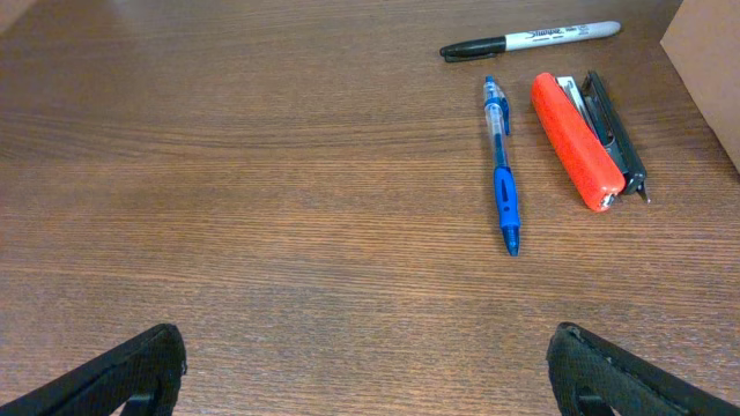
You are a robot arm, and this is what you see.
Counting only the direction the gripper points, the marker seen at (474, 50) is ahead of the jaw tips by 25.2 centimetres.
To center on the marker seen at (474, 50), the arm must translate right.
To be level with the blue pen seen at (497, 104), the gripper must still advance 19.5 centimetres.
Relative to the jaws, the side-to-side position of the blue pen seen at (497, 104) is 8.8 centimetres right.
In the gripper's frame, the blue pen seen at (497, 104)'s up/down displacement from the approach line is 2.3 centimetres up.
